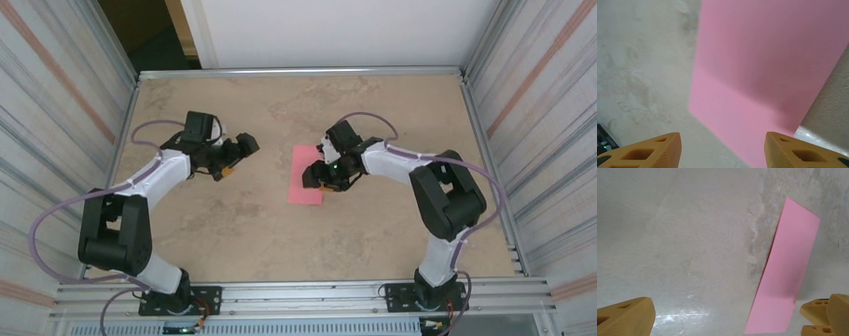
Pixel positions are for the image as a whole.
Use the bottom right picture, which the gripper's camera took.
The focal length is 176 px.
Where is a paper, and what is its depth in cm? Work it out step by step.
Location: (788, 262)
Edges: (765, 333), (804, 208)
Apparent size = √((804 - 765)² + (333 - 208)²) = 131 px
True size ≈ 20.1 cm
Depth = focal length × true size / apparent size = 176 × 20.1 / 131 = 27.0 cm
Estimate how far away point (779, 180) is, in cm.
22.8
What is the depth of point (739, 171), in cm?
18.7
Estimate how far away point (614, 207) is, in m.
0.125
